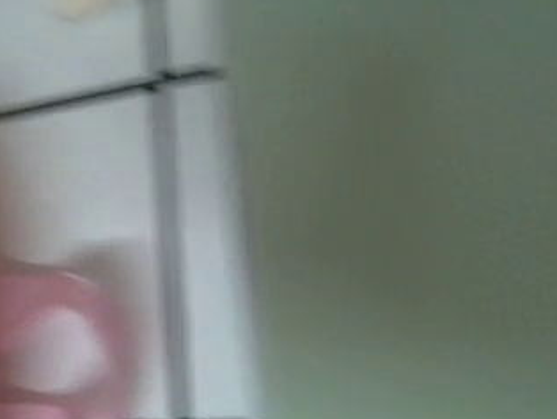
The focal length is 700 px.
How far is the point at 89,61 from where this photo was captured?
8.44 inches

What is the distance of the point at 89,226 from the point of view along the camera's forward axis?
8.14 inches

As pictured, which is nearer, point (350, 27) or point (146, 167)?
point (350, 27)

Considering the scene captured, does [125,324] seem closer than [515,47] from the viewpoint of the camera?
No

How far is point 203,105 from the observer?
202 mm

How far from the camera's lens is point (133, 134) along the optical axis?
0.207 metres

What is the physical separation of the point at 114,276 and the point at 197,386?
4.1 cm

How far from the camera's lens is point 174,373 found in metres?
0.193

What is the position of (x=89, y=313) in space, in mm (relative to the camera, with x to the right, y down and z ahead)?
(-56, 31, 202)

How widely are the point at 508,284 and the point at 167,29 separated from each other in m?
0.125

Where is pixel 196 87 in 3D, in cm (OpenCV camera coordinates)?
(-2.4, -3.5, 20.4)

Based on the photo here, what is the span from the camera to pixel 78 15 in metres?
0.218

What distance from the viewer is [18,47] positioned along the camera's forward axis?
222 mm

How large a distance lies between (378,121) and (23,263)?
0.403 feet

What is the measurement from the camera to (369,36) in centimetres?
15.1

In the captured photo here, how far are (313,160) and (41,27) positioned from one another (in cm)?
11.8

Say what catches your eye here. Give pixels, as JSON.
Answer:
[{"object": "pale green case", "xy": [426, 221]}]
